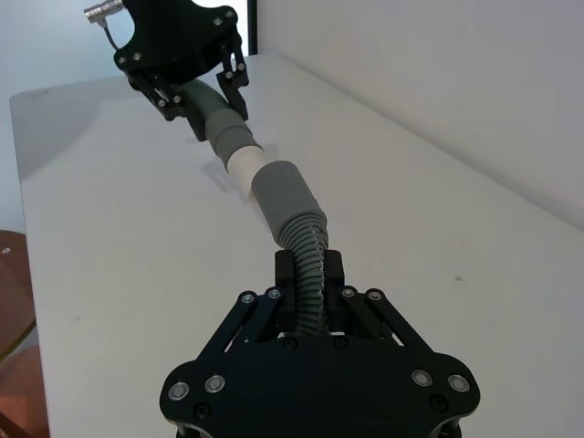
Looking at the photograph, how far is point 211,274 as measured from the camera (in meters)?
0.35

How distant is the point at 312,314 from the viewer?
0.16 m

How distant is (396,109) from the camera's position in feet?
1.92

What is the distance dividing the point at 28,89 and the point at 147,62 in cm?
67.7

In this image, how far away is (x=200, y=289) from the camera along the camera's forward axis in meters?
0.34

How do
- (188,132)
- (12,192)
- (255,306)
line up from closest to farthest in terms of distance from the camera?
(255,306) → (188,132) → (12,192)

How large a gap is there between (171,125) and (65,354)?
0.38m

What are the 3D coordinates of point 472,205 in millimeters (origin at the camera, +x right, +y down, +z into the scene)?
(208, -15, 417)

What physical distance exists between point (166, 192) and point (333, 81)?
0.42 metres

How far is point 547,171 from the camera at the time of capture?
42.2 centimetres

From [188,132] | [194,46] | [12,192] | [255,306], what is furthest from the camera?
[12,192]

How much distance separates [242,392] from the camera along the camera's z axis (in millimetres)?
104

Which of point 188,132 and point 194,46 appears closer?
point 194,46

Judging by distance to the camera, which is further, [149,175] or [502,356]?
[149,175]

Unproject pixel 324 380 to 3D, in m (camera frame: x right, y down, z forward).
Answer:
(0.009, 0.049, 0.108)

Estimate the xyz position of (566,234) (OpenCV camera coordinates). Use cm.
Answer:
(29.0, 1.7, 37.8)

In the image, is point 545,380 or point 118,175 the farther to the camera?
point 118,175

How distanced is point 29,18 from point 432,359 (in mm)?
866

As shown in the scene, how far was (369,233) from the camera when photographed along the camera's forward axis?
0.39m

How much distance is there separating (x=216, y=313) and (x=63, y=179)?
0.31 meters

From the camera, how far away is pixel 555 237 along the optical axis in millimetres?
377

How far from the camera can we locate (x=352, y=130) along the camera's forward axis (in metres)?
0.55

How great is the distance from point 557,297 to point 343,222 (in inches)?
8.38
